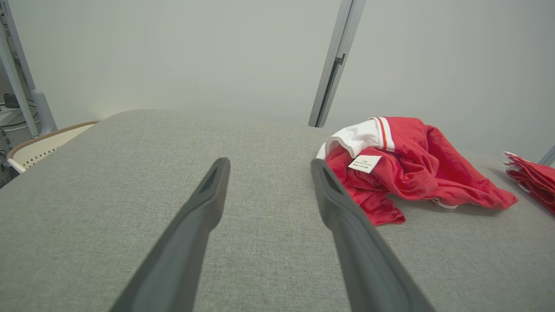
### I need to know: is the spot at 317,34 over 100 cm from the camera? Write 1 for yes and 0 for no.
0

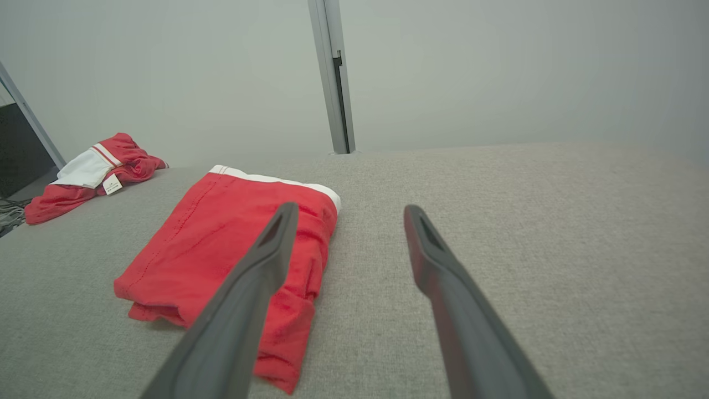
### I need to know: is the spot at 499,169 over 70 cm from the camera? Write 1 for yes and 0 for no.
0

